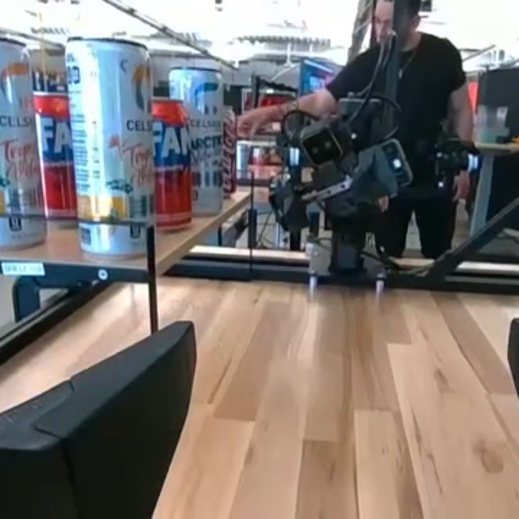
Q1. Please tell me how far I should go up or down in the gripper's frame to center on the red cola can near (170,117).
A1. 0.04 m up

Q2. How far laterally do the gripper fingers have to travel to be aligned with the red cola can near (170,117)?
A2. 0.14 m left

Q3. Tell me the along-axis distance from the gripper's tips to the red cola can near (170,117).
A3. 0.35 m

